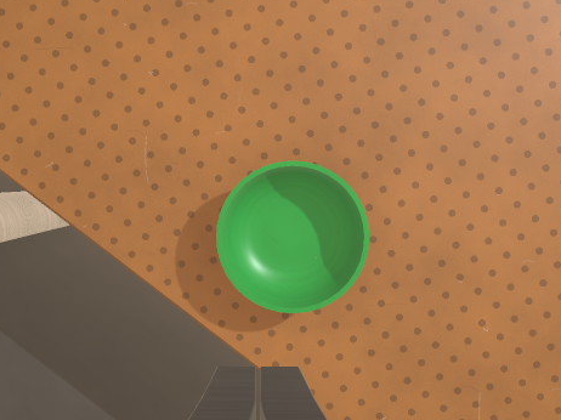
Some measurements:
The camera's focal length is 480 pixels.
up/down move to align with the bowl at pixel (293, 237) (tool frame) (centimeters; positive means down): -1.3
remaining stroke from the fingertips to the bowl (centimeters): 18.3
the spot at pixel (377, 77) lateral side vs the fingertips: right
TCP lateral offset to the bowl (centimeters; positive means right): 2.2
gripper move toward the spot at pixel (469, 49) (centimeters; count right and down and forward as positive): 13.1, -13.0, 18.6
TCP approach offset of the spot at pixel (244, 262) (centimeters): 17.7
